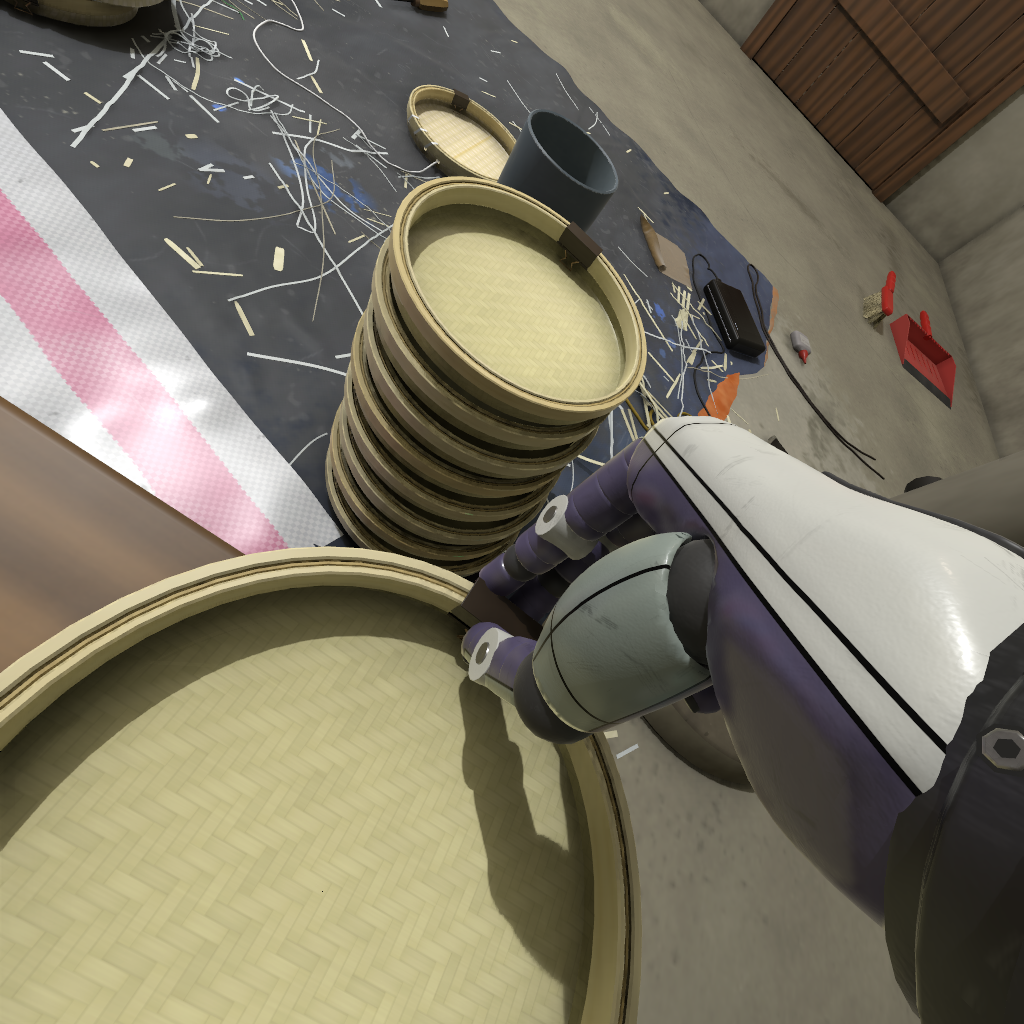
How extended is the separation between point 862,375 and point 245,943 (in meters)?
1.507

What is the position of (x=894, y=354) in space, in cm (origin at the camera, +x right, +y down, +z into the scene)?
(113.1, -46.6, 140.8)

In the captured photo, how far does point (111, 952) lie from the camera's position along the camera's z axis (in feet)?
0.373

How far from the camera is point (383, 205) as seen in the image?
592mm

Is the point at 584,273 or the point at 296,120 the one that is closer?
the point at 584,273

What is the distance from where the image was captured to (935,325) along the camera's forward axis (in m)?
1.827

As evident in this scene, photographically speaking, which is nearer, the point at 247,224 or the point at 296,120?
the point at 247,224

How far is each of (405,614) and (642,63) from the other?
5.888ft

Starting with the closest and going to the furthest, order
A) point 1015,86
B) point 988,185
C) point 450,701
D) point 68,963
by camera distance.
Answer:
1. point 68,963
2. point 450,701
3. point 1015,86
4. point 988,185

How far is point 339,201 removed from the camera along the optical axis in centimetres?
55.7

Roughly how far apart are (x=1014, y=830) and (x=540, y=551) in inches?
4.87

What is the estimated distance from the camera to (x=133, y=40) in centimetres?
50.5

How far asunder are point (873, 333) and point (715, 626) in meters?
1.755

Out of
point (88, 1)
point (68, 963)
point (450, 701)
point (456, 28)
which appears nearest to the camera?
point (68, 963)

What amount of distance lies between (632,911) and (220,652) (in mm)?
153

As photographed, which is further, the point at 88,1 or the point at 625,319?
the point at 88,1

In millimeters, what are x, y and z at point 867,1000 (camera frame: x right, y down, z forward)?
(354, 487, 474)

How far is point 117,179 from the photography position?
17.09 inches

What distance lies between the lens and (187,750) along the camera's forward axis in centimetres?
13.5

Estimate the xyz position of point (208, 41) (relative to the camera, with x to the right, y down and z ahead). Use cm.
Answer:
(-35.6, -55.1, 55.8)

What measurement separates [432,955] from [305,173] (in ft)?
2.280

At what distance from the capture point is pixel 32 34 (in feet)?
1.479

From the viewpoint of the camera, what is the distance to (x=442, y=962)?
14.2 cm
